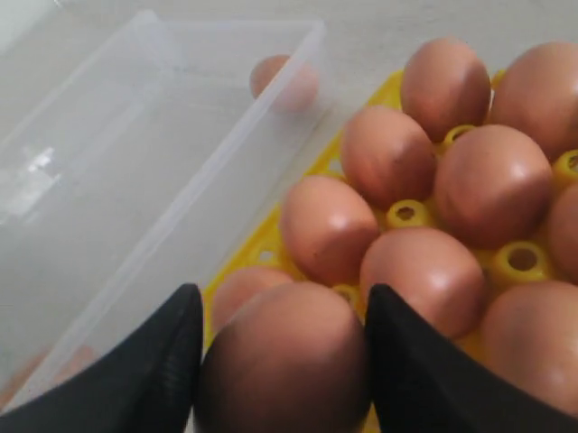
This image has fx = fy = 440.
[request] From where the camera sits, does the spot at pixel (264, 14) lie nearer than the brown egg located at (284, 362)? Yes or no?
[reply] no
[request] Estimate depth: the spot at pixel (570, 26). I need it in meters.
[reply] Looks like 0.290 m.
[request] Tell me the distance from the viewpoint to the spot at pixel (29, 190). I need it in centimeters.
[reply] It's about 41.1 cm away.
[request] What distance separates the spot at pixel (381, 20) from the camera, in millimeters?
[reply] 388 mm.
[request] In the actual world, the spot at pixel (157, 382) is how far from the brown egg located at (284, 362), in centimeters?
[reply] Looks like 2.7 cm.
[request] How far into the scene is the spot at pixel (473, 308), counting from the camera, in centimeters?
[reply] About 15.3 cm from the camera.
